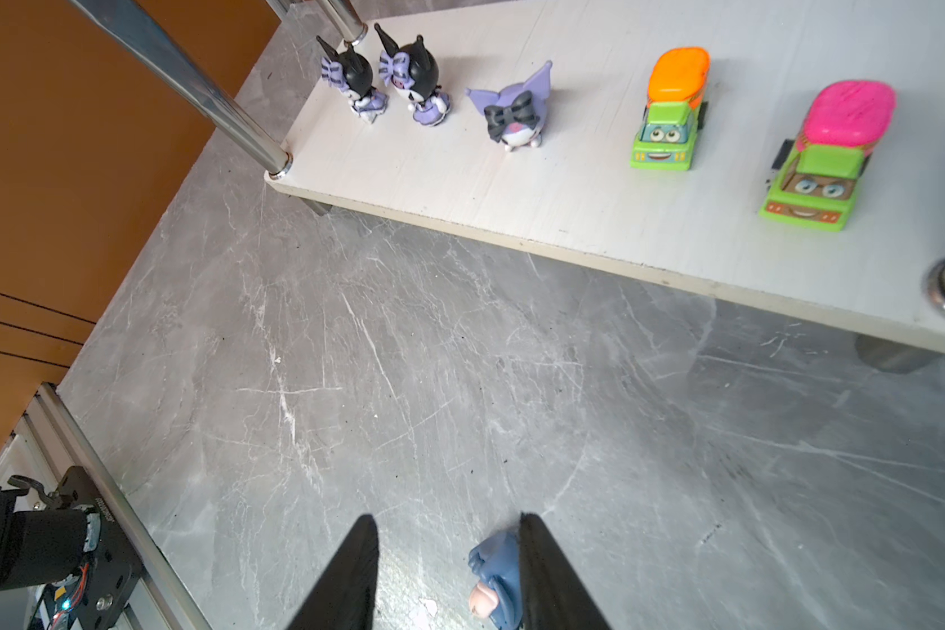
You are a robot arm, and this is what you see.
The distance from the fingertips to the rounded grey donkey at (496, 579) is 15 cm.
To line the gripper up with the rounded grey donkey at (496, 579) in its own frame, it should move 3 cm right and 13 cm down.
